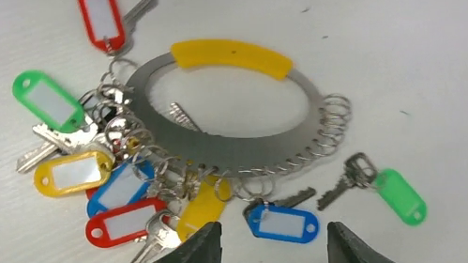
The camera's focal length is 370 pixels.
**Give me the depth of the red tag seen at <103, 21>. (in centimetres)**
23

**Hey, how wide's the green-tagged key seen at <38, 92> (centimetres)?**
2

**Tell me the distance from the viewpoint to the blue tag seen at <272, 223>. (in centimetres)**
24

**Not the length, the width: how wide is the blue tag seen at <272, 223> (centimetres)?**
2

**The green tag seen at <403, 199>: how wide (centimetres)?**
2

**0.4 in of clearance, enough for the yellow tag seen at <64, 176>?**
No.

